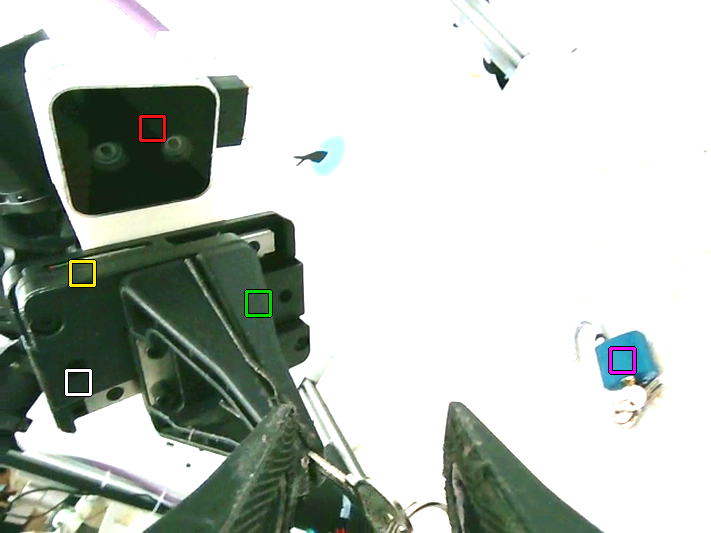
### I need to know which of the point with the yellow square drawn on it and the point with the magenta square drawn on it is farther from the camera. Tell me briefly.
That would be the point with the magenta square drawn on it.

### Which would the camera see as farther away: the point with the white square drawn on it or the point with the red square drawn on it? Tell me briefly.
Probably the point with the white square drawn on it.

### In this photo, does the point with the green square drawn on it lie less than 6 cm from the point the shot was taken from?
No

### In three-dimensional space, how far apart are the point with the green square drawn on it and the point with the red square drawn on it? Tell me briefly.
They're about 6.0 cm apart.

